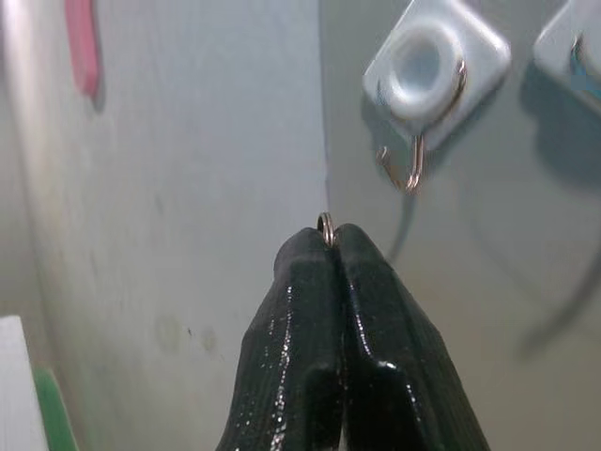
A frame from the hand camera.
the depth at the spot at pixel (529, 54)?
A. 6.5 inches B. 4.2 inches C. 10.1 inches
B. 4.2 inches
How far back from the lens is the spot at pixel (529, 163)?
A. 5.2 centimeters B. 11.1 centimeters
B. 11.1 centimeters
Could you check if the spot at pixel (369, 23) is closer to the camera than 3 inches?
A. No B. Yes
A. No
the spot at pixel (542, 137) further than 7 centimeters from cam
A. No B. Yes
B. Yes
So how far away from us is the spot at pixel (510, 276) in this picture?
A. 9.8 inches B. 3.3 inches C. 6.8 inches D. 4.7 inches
D. 4.7 inches
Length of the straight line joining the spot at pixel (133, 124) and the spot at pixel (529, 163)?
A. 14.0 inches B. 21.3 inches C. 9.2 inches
A. 14.0 inches
